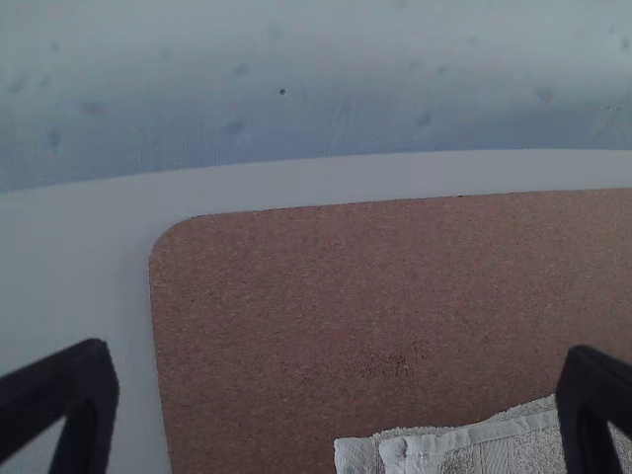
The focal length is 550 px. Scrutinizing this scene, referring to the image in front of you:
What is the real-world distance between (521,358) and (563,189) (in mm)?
177

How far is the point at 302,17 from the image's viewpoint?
0.584 meters

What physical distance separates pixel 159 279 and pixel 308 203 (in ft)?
0.372

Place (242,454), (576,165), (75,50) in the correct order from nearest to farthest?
(242,454)
(576,165)
(75,50)

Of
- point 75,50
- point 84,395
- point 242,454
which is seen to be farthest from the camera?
point 75,50

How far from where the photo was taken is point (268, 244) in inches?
13.15

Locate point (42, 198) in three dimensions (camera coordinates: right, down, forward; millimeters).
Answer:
(-208, -33, 327)

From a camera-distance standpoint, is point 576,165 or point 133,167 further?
point 133,167

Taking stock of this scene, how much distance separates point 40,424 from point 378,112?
0.714 meters

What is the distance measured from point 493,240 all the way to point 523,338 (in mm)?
78

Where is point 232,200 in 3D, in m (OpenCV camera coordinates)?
(-0.071, -0.030, 0.354)

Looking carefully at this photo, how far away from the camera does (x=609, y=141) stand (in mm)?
918

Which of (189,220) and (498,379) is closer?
(498,379)

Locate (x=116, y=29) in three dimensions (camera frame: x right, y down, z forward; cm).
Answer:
(-25.4, -24.6, 52.0)

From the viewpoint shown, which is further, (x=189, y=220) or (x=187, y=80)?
(x=187, y=80)

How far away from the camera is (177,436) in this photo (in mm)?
251

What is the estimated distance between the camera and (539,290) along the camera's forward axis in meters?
0.349

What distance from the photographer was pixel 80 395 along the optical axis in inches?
3.08

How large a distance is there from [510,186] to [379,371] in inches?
7.84

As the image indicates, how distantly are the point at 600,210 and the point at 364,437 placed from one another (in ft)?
0.934

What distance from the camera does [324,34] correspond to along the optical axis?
2.003 feet

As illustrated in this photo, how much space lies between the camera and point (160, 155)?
69.7 centimetres

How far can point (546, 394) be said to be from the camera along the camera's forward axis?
0.985 feet
